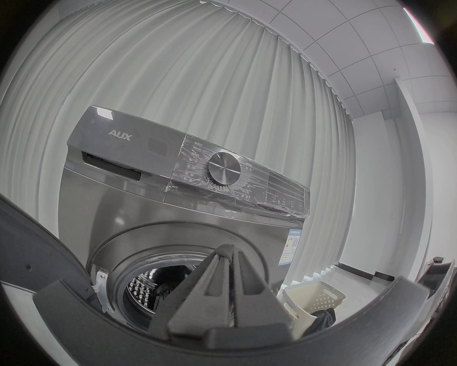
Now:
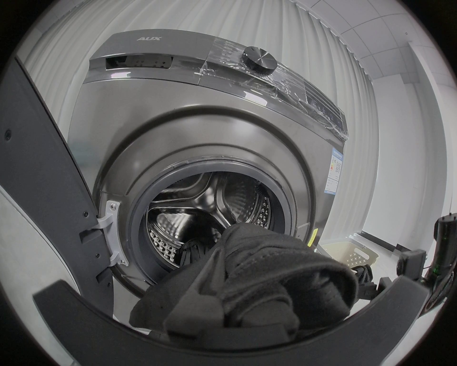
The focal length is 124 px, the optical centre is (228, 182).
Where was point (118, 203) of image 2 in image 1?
[106, 274]
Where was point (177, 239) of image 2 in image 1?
[151, 280]
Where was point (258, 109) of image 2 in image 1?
[217, 219]
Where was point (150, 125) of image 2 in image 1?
[127, 230]
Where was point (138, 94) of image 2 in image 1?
[115, 202]
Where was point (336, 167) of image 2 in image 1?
[293, 243]
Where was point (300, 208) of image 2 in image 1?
hidden
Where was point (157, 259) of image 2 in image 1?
[135, 306]
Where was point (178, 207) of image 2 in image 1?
hidden
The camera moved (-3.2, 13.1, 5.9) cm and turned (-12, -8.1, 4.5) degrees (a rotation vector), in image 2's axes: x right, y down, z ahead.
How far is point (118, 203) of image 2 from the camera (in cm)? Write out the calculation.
Match in image 1: (106, 274)
Lens distortion: too large to triangulate
Depth by eye ≈ 15.1 cm
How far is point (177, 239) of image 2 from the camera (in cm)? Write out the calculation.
Match in image 1: (151, 280)
Lens distortion: too large to triangulate
Depth by eye ≈ 49.0 cm
